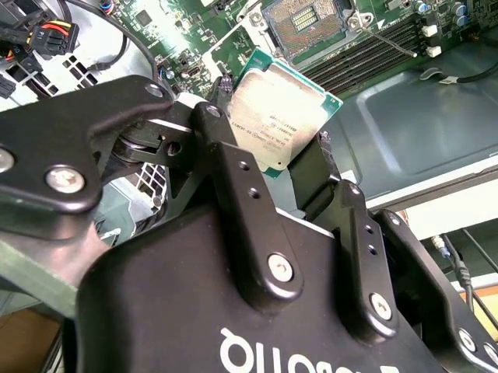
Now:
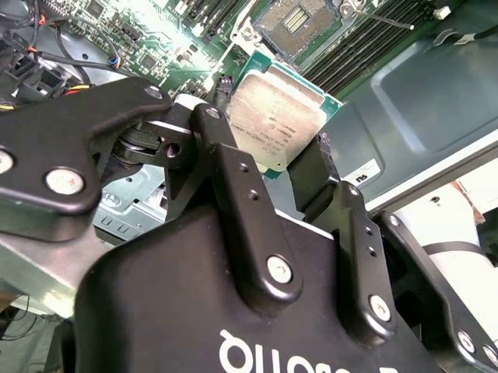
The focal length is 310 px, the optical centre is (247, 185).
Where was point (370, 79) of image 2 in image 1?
[357, 96]
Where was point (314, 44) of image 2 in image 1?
[315, 48]
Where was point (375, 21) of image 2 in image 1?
[376, 42]
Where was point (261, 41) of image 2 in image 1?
[266, 30]
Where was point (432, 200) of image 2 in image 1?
hidden
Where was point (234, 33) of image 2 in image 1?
[241, 15]
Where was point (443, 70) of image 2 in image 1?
[425, 103]
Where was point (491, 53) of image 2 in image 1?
[468, 98]
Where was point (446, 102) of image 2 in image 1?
[424, 132]
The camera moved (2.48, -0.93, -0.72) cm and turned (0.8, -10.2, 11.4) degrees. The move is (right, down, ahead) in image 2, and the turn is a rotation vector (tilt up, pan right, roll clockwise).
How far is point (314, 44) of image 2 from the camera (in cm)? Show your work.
In image 1: (315, 48)
Lens distortion: small
Corrected for the turn = (315, 48) rotated by (-0.8, 10.2, -11.4) degrees = (345, 30)
Disparity in x = 345 - 314 = 31 px
Pixels from centre = 345 - 247 = 98 px
Depth = (focal length * move right - pixels from centre * move ahead) / disparity = (310 * 2.48 - 98 * (-0.72)) / 31 = (768.8 - (-70.56)) / 31 = 839.36 / 31 = 27.1 cm
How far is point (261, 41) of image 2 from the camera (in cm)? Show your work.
In image 1: (266, 30)
Lens distortion: small
Corrected for the turn = (266, 30) rotated by (-0.8, 10.2, -11.4) degrees = (290, 26)
Disparity in x = 290 - 261 = 29 px
Pixels from centre = 290 - 247 = 43 px
Depth = (focal length * move right - pixels from centre * move ahead) / disparity = (310 * 2.48 - 43 * (-0.72)) / 29 = (768.8 - (-30.96)) / 29 = 799.76 / 29 = 27.6 cm
